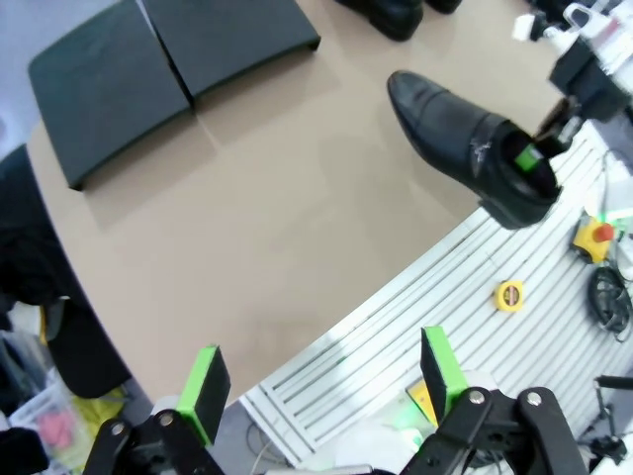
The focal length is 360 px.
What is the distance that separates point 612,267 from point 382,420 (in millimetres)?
626

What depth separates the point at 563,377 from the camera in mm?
618

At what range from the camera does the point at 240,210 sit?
0.50 m

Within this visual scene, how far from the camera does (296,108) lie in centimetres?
53.0

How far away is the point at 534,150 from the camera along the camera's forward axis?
1.209ft

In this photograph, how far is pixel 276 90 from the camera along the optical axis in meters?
0.53

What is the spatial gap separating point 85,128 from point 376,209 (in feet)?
1.45

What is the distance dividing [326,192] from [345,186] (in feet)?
0.10

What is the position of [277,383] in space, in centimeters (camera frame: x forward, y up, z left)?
(59.3, -24.5, 7.2)

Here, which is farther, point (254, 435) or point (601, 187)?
point (254, 435)

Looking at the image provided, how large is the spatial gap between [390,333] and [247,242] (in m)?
0.30

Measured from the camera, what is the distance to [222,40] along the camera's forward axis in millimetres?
457

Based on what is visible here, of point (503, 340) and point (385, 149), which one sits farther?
point (503, 340)

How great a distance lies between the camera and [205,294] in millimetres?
472

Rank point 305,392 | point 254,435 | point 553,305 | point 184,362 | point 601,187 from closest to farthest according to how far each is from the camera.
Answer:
point 184,362, point 305,392, point 553,305, point 601,187, point 254,435

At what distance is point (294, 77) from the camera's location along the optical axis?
54.0 centimetres

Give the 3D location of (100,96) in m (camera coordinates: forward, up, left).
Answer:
(0.425, 0.213, 0.317)

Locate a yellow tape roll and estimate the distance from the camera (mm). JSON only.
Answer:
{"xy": [509, 294], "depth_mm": 623}
